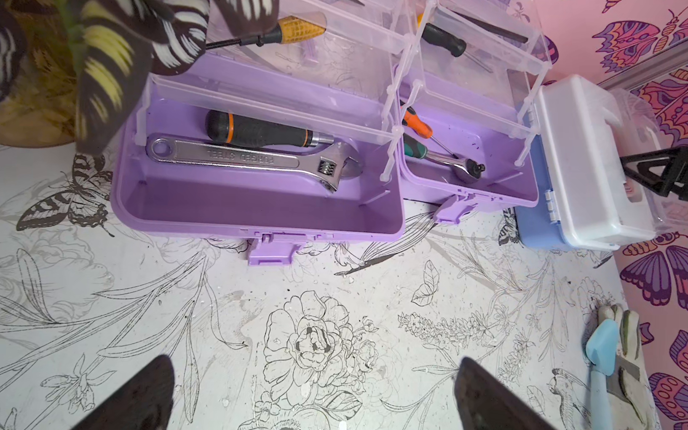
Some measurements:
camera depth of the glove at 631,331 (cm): 62
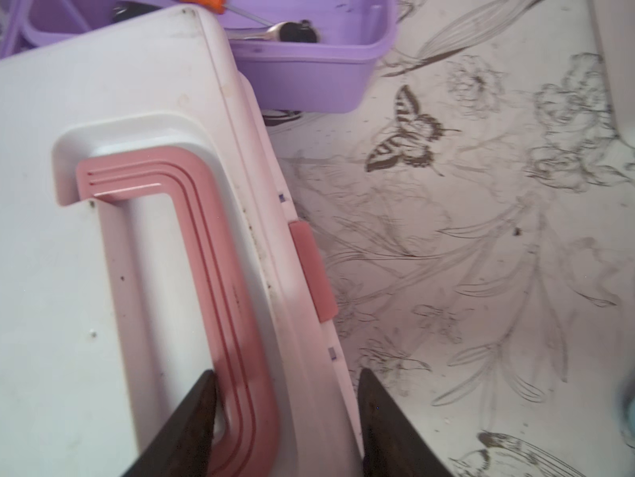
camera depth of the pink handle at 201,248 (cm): 9
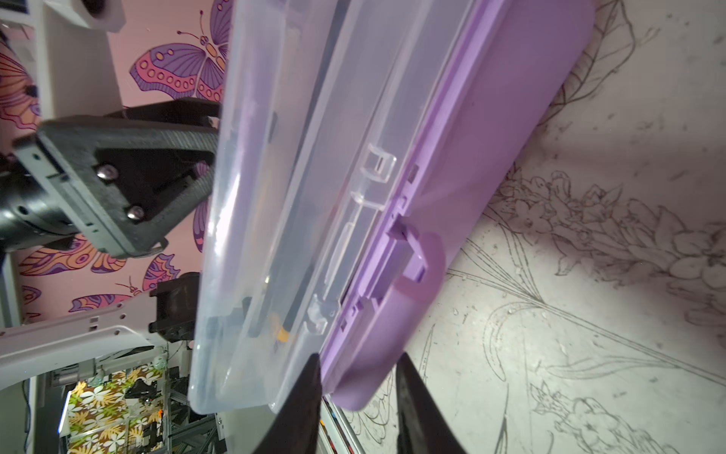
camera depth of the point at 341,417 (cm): 28
